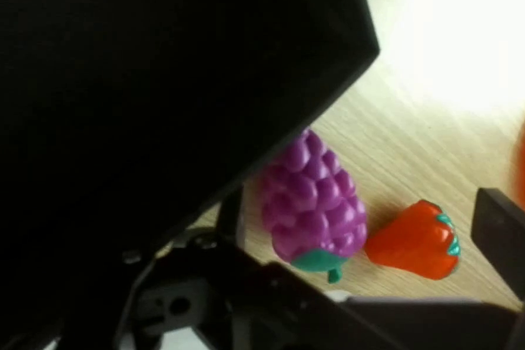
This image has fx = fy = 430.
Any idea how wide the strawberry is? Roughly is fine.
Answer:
About 0.04 meters.
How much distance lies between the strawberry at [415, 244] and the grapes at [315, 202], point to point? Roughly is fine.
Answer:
~0.09 meters
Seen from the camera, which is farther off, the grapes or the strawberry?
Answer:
The strawberry lies farther out.
